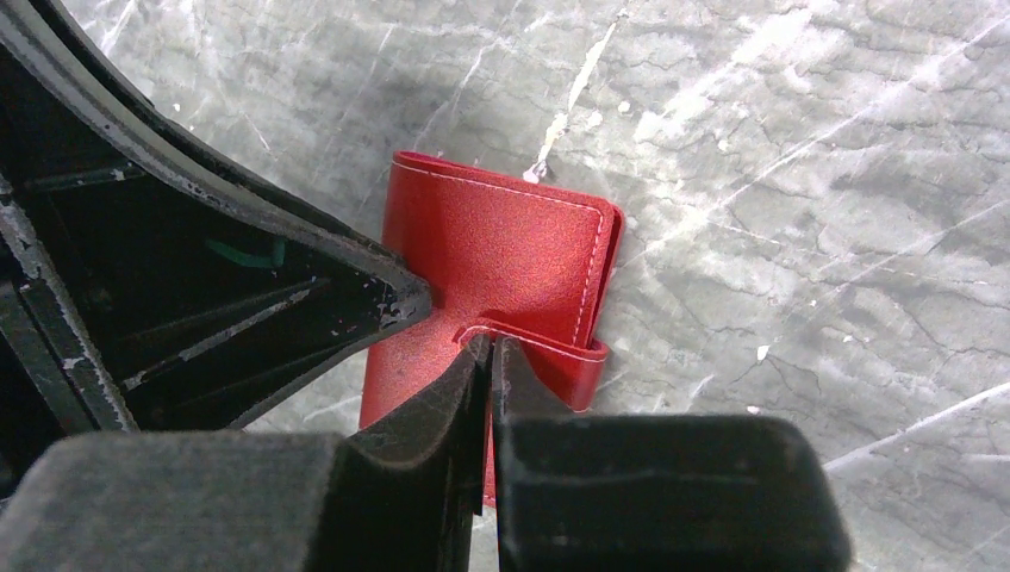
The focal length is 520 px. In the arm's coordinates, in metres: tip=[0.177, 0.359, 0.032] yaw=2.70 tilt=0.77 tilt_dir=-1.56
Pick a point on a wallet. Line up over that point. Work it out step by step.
Wallet: pixel (510, 241)
Spot straight below the gripper: (526, 327)
Offset right in the image: about 0.002 m
Offset up in the image: about 0.029 m
Image right, in the arm's axes = (cos(yaw), sin(yaw)) = (cos(2.70), sin(2.70)) = (-0.904, 0.427)
Image up, in the arm's axes = (-sin(yaw), cos(yaw)) = (-0.427, -0.904)
Move = offset right * image right + offset up * image up = 0.002 * (-0.904, 0.427) + 0.029 * (-0.427, -0.904) = (-0.014, -0.025) m
New position = tip + move = (0.177, 0.359) + (-0.014, -0.025) = (0.163, 0.334) m
Distance to move = sqrt((-0.014)^2 + (-0.025)^2) = 0.029 m
Lined up to begin with (within 0.02 m)? 0.029 >= 0.02, so no
